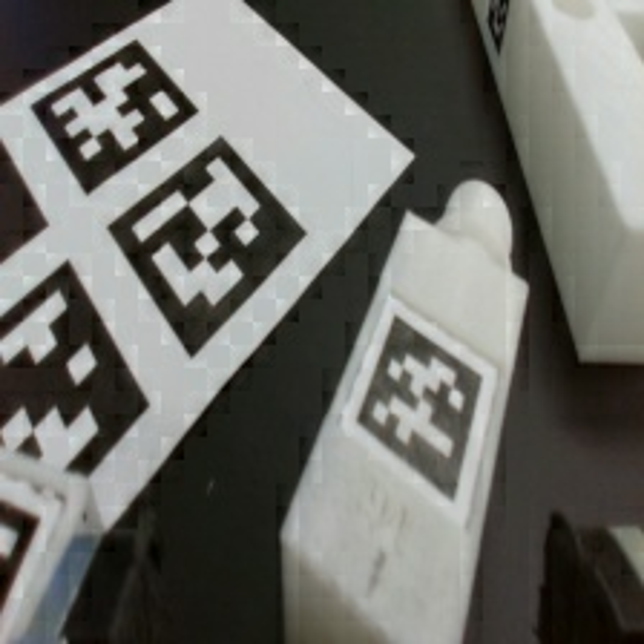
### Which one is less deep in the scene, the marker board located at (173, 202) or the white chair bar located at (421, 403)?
white chair bar

